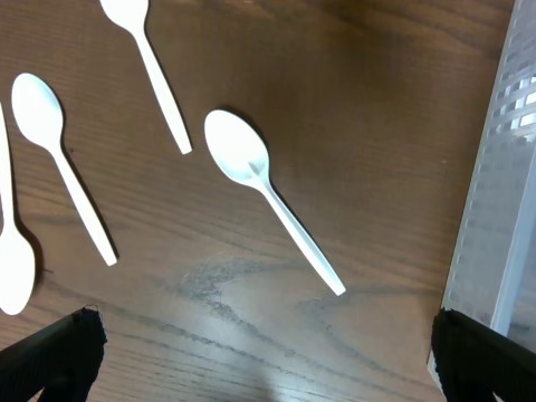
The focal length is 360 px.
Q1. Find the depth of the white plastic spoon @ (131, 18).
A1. 281 millimetres

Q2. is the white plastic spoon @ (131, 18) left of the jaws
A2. Yes

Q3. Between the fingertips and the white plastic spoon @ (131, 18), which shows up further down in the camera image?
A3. The fingertips

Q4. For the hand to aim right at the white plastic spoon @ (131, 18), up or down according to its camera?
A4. Up

